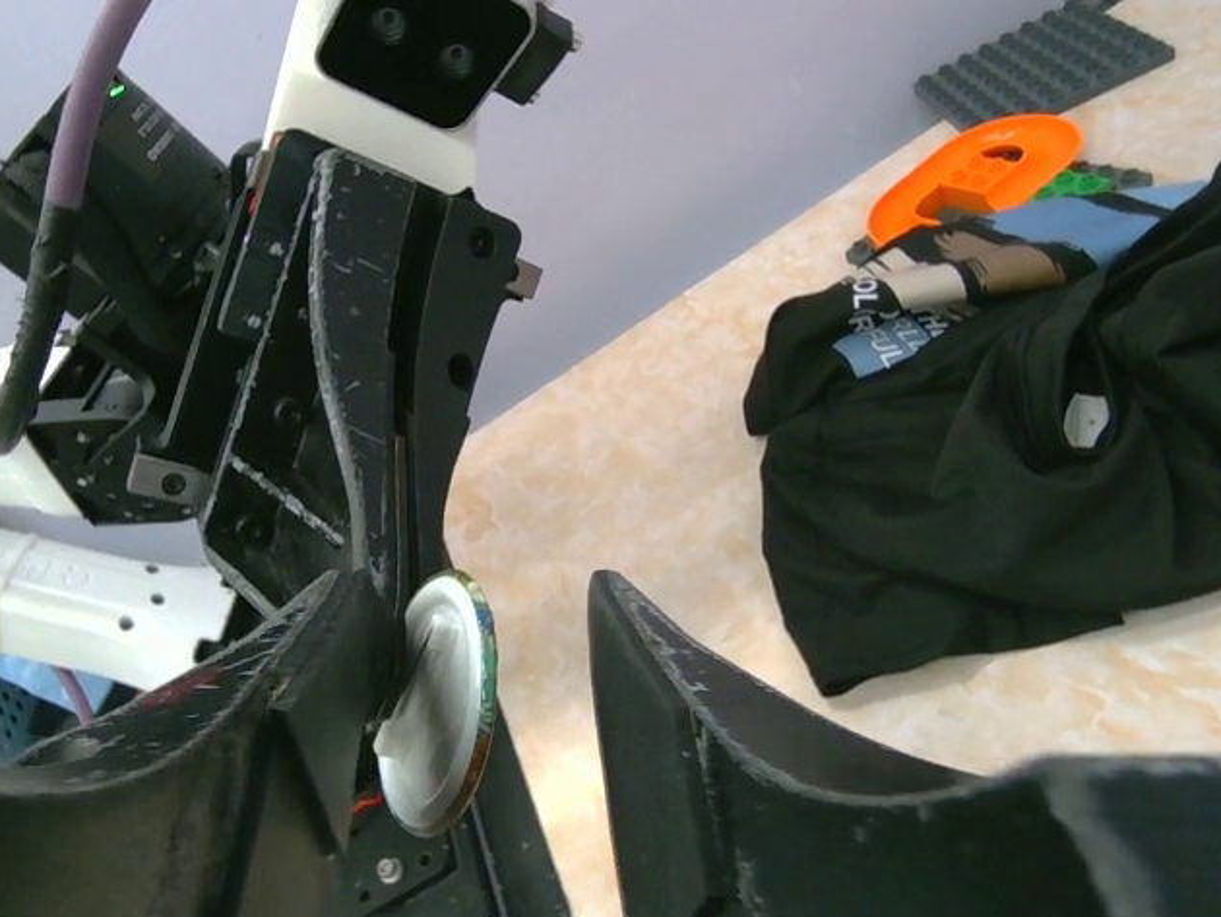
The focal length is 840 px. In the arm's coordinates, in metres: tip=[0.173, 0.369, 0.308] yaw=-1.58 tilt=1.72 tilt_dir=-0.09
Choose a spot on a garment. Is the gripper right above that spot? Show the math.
Garment: at (1039, 479)
Spot straight below the gripper: below the picture
Error right in the picture ≈ 0.153 m
Error up in the picture ≈ 0.169 m
Picture right, in the arm's axes = (cos(yaw), sin(yaw)) = (cos(-1.58), sin(-1.58)) = (-0.009, -1.000)
Picture up, in the arm's axes = (-sin(yaw), cos(yaw)) = (1.000, -0.009)
Move = error right × picture right + error up × picture up = 0.153 × (-0.009, -1.000) + 0.169 × (1.000, -0.009) = (0.168, -0.155) m
New position = tip + move = (0.173, 0.369) + (0.168, -0.155) = (0.341, 0.214) m
Distance to move = √(0.168² + (-0.155)²) = 0.229 m
Lined up (within 0.02 m)? 0.229 ≥ 0.02, so no
